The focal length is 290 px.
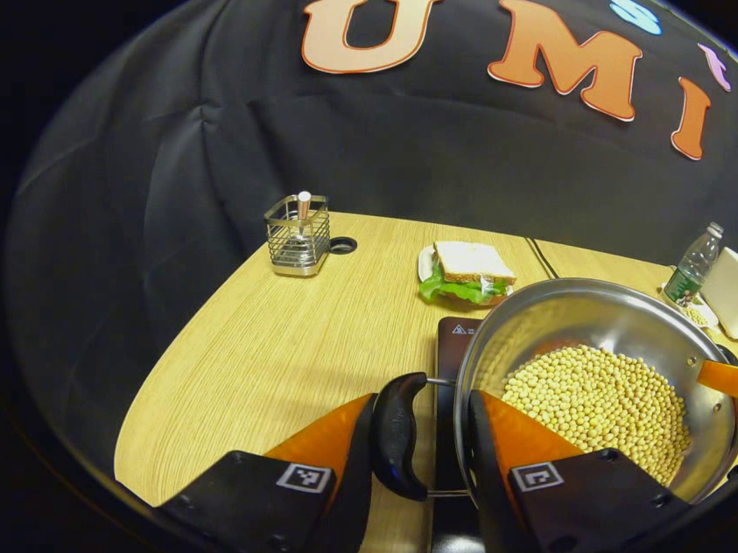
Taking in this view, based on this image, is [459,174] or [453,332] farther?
[459,174]

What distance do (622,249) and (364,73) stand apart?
847mm

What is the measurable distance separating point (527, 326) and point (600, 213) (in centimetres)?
59.5

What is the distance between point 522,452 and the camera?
69mm

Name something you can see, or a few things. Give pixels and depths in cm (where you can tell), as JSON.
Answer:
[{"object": "wire holder", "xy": [297, 236]}, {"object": "plate", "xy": [426, 263], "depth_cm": 42.0}, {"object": "steel pot", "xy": [575, 314], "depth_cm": 18.7}, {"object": "black induction cooktop", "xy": [457, 341], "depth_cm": 24.1}]

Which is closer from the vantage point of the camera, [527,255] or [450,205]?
[527,255]

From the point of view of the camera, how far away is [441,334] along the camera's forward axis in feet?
0.822

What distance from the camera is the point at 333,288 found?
382mm

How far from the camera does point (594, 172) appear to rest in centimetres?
44.6

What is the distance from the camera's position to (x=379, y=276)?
0.409 m

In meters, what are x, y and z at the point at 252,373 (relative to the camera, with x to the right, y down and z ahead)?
(-0.124, 0.112, 0.258)

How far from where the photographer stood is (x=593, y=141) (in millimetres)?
399

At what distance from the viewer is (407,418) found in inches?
4.28

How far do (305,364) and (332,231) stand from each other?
32.8 centimetres

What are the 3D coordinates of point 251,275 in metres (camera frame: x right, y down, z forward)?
(-0.180, -0.002, 0.402)

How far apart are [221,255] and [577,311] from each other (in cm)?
80.2

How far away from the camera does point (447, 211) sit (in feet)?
2.064
